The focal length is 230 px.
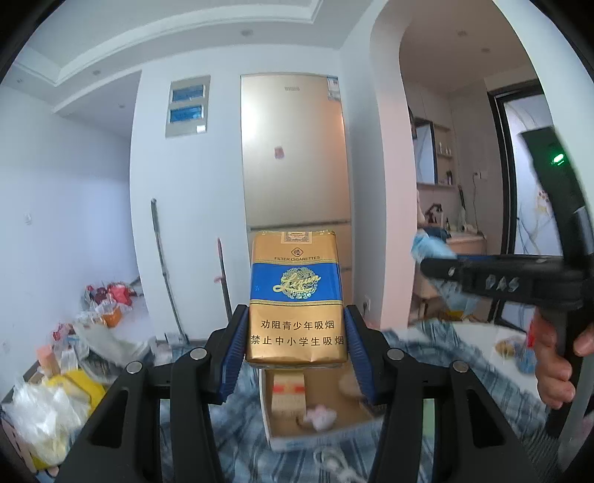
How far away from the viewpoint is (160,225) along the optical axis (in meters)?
1.443

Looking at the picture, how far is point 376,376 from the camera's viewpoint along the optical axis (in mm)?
66

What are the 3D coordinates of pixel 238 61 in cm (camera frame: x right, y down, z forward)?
(-45.7, -147.7, 128.6)

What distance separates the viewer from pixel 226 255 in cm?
157.0

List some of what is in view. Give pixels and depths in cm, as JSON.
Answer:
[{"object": "gold-and-blue cigarette pack", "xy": [296, 297], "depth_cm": 11.8}, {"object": "open cardboard box", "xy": [331, 391], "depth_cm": 35.7}, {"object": "gold refrigerator", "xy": [295, 149], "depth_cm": 102.3}, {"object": "blue plaid cloth", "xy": [238, 427], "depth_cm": 26.3}]

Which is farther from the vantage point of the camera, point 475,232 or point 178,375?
point 475,232

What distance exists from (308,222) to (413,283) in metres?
0.843

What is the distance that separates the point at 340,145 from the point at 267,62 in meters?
1.079

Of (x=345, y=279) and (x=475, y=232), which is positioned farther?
(x=475, y=232)

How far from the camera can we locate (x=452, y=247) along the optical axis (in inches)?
52.57

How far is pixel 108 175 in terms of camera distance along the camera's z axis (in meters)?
2.292

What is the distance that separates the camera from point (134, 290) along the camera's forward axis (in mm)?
2692

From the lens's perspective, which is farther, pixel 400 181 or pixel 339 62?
pixel 339 62

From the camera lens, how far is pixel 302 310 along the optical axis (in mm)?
114

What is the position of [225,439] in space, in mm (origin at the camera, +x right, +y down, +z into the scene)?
(-103, 272, 234)

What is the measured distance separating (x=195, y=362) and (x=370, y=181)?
1.485 metres

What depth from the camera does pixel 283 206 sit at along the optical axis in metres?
1.067

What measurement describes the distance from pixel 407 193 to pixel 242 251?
116.0 cm
